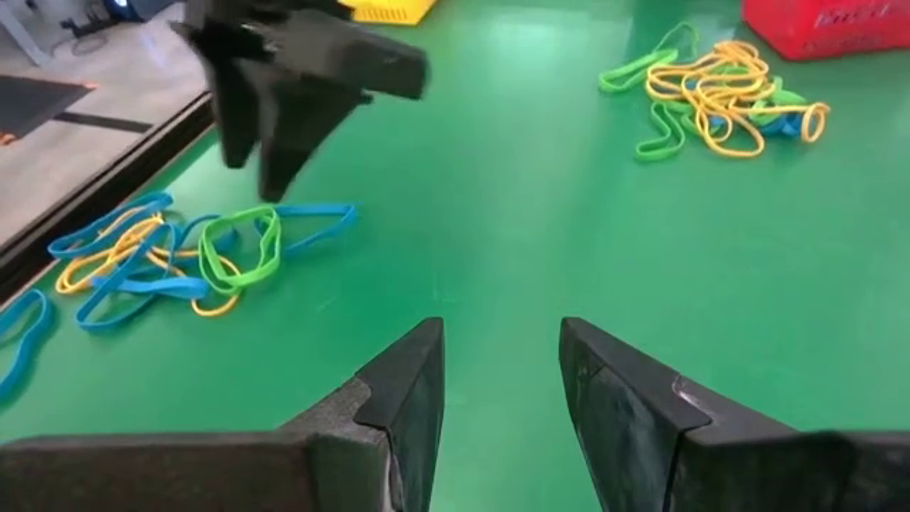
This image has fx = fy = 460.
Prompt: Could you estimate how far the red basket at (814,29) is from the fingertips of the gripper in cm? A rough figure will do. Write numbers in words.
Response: forty-three centimetres

